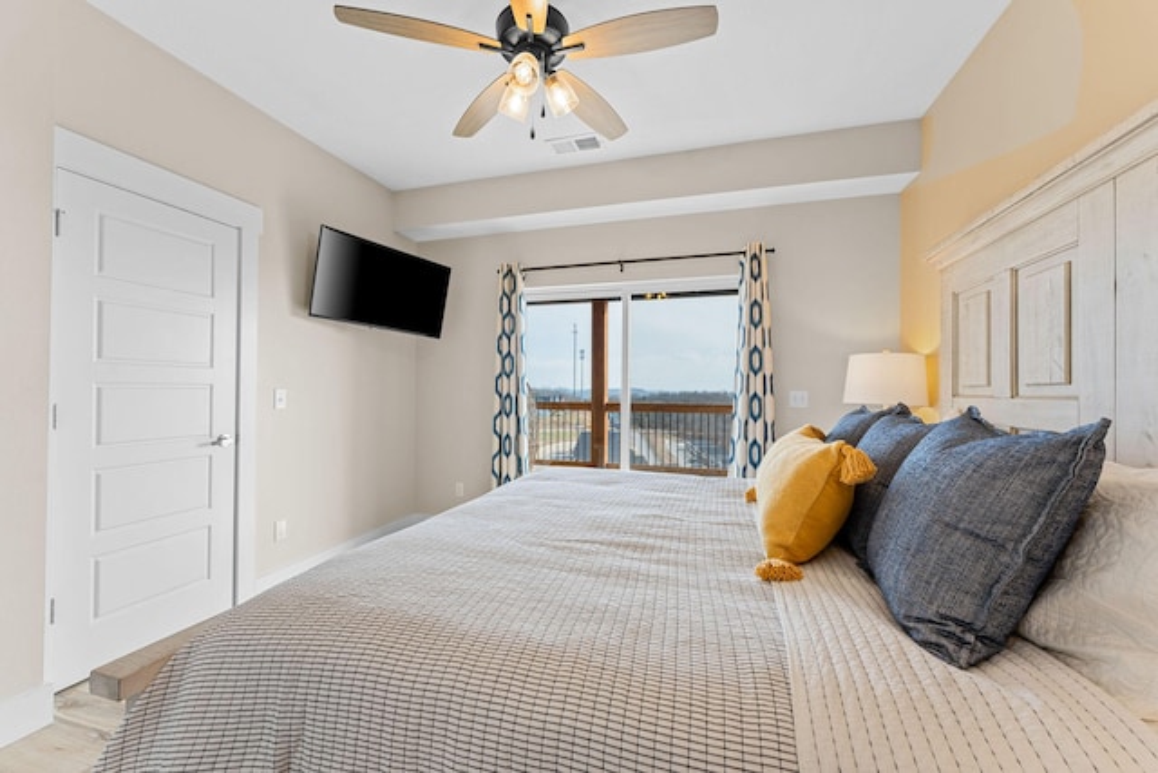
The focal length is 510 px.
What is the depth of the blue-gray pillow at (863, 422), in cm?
184.6
